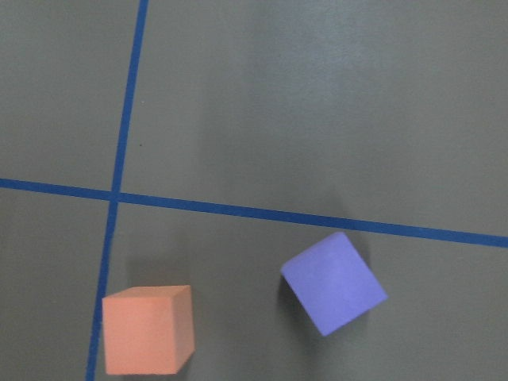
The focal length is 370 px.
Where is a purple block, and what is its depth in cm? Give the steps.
Position in the image: (336, 287)
Opposite edges: (310, 246), (355, 317)
Size in the image = √((355 - 310)² + (317 - 246)²) = 84 px
Actual size ≈ 6.3 cm
Depth = focal length × actual size / size in the image = 370 × 6.3 / 84 = 27.8 cm
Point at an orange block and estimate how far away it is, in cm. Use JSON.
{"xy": [148, 325], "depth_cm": 28.9}
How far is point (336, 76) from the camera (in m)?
0.362
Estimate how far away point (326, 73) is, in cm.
36.4
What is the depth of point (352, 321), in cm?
34.1
